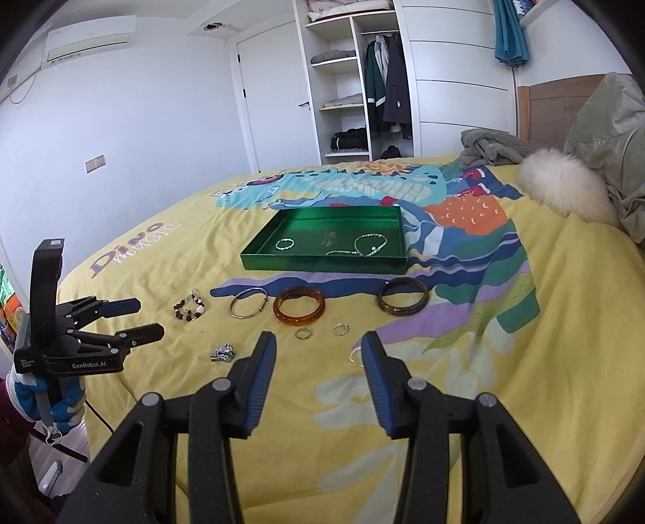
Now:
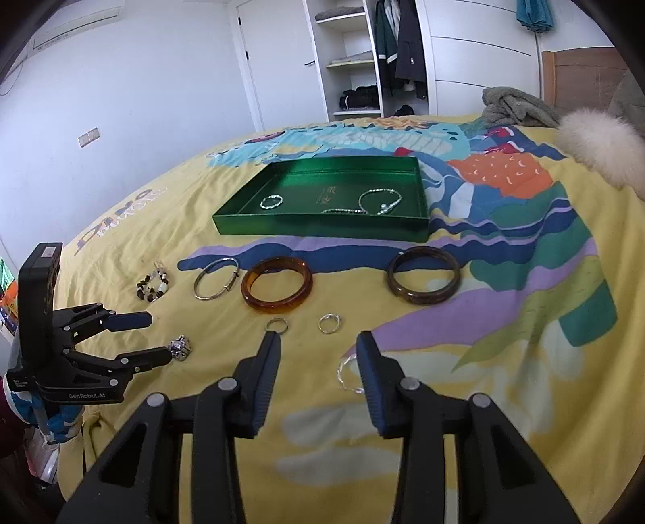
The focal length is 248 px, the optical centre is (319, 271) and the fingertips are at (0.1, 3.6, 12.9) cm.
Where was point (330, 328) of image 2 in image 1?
[341, 332]
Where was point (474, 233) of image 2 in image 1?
[440, 265]
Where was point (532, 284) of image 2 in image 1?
[480, 297]
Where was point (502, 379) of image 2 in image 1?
[456, 356]
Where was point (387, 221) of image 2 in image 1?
[376, 260]
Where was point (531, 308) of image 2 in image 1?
[477, 312]
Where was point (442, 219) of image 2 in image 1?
[417, 257]
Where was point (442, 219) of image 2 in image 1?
[417, 256]
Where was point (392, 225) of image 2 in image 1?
[379, 262]
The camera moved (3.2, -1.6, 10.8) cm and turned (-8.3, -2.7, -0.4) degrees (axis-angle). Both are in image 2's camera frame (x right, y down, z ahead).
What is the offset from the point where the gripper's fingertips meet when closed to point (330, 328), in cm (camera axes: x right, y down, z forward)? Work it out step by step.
Same point in image 1: (341, 332)
Lens distortion: small
With the camera's turn undone = (341, 332) rotated by (8.3, 2.7, 0.4) degrees = (352, 295)
Parallax in y = 295 - 328 = -33 px
Pixels from centre = 295 - 271 = 24 px
Depth = (focal length * move down - pixels from centre * move ahead) / parallax = (248 * (-1.6) - 24 * 10.8) / (-33) = (-396.8 - 259.2) / (-33) = -656 / (-33) = 19.9 cm
Right of the camera = (x - centre x) * depth / focal length = (330 - 319) * 19.9 / 248 = 0.9 cm
Down from the camera = (y - centre y) * depth / focal length = (328 - 271) * 19.9 / 248 = 4.6 cm
From the fingertips = (right, down, depth) - fingertips = (0.9, 4.6, 19.9) - (0.1, 3.6, 12.9) = (0.8, 1.0, 7.0) cm
Between the fingers? no
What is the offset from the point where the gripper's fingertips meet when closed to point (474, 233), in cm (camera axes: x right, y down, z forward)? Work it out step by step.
Same point in image 1: (440, 265)
Lens distortion: too large to triangulate
Estimated depth ~ 24.5 cm
Right of the camera ~ 18.0 cm
Down from the camera ~ -4.4 cm
From the fingertips = (right, down, depth) - fingertips = (18.0, -4.4, 24.5) - (0.1, 3.6, 12.9) = (17.9, -8.0, 11.6) cm
Between the fingers? no
